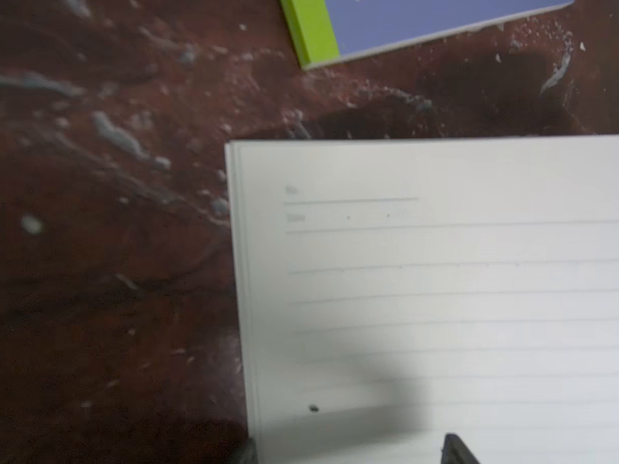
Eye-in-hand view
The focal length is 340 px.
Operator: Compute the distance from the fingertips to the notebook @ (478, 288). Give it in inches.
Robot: 2.2
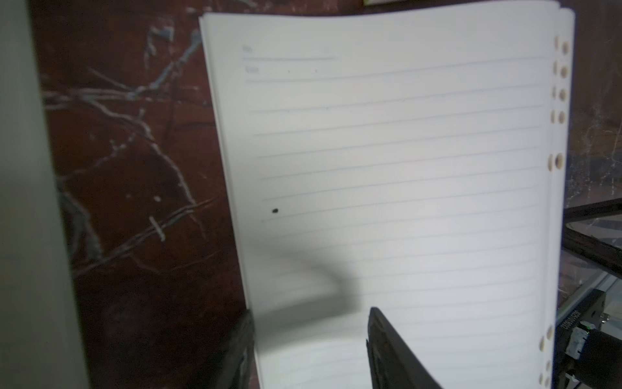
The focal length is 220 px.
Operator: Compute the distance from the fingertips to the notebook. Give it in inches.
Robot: 3.3
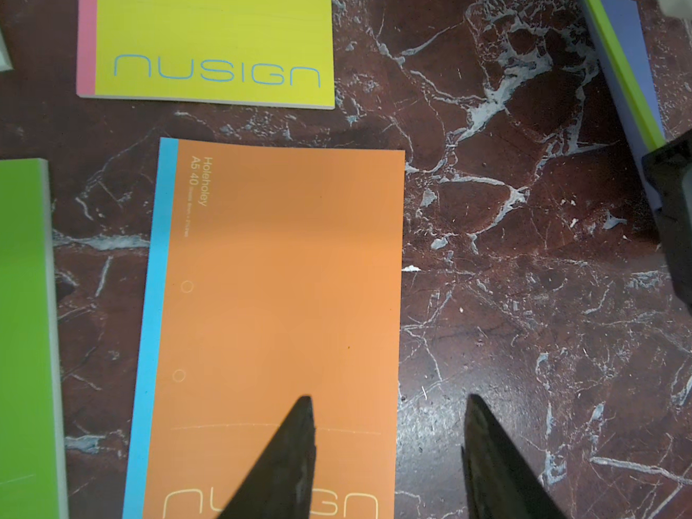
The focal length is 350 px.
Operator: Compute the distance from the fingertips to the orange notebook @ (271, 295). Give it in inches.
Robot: 5.4
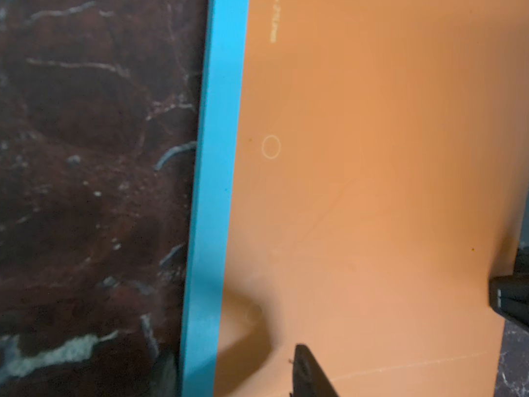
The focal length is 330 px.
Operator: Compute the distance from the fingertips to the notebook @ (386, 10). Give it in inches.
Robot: 4.6
